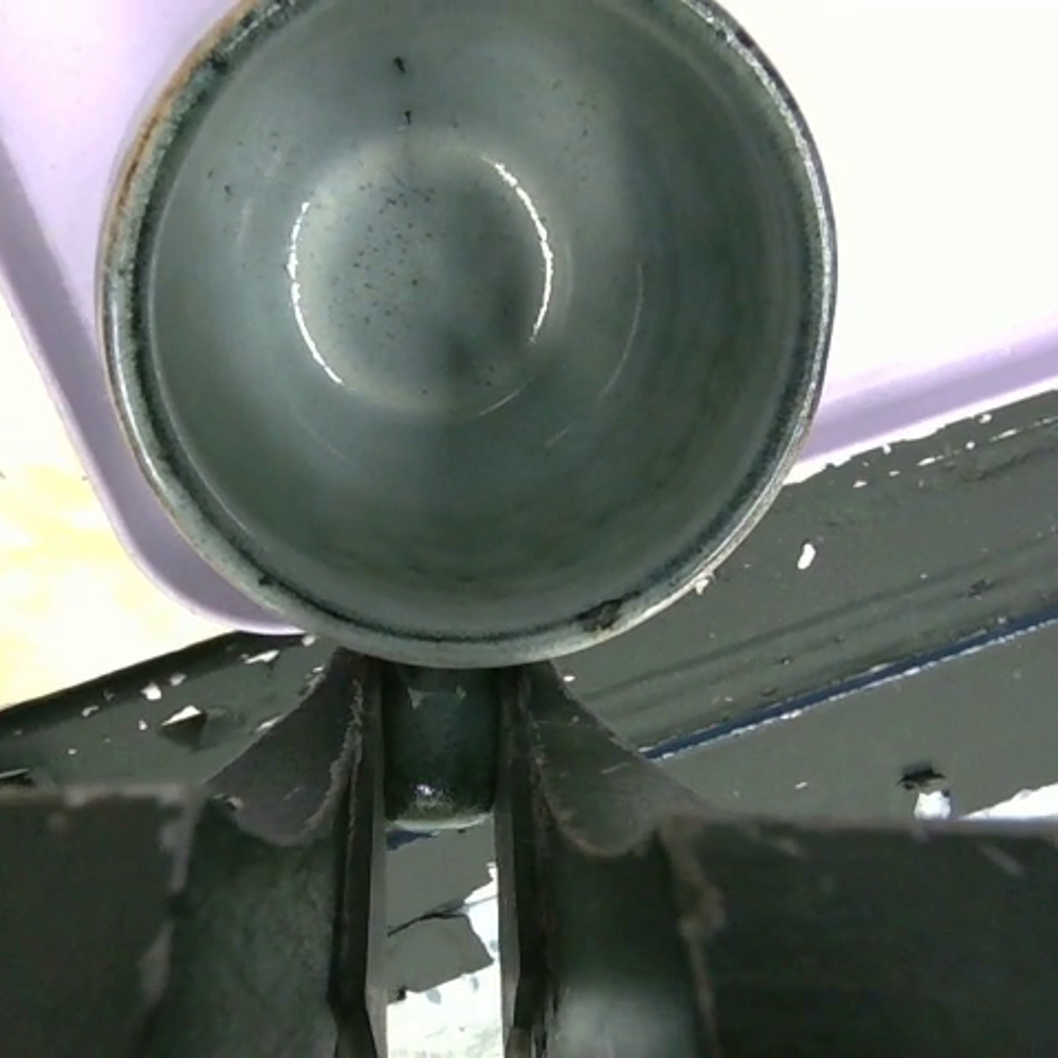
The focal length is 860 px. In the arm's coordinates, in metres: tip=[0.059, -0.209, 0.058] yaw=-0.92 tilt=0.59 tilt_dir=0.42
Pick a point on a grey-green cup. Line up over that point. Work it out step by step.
Grey-green cup: pixel (470, 274)
Going straight down, the gripper lands at: (450, 641)
Error right in the picture ≈ 0.002 m
Error up in the picture ≈ 0.061 m
Picture right, in the arm's axes = (cos(yaw), sin(yaw)) = (cos(-0.92), sin(-0.92)) = (0.606, -0.796)
Picture up, in the arm's axes = (-sin(yaw), cos(yaw)) = (0.796, 0.606)
Move = error right × picture right + error up × picture up = 0.002 × (0.606, -0.796) + 0.061 × (0.796, 0.606) = (0.050, 0.035) m
Goal = tip + move = (0.059, -0.209) + (0.050, 0.035) = (0.109, -0.174) m
Length of the move = √(0.050² + 0.035²) = 0.061 m
Lined up before the move (within 0.02 m)? 0.061 ≥ 0.02, so no
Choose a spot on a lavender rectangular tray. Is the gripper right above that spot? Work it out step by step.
Lavender rectangular tray: pixel (970, 120)
Going straight down, the gripper lands at: (450, 641)
Error right in the picture ≈ 0.114 m
Error up in the picture ≈ 0.090 m
Picture right, in the arm's axes = (cos(yaw), sin(yaw)) = (cos(-0.92), sin(-0.92)) = (0.606, -0.796)
Picture up, in the arm's axes = (-sin(yaw), cos(yaw)) = (0.796, 0.606)
Move = error right × picture right + error up × picture up = 0.114 × (0.606, -0.796) + 0.090 × (0.796, 0.606) = (0.141, -0.036) m
Goal = tip + move = (0.059, -0.209) + (0.141, -0.036) = (0.200, -0.245) m
Length of the move = √(0.141² + (-0.036)²) = 0.146 m
Lined up (within 0.02 m)? 0.146 ≥ 0.02, so no
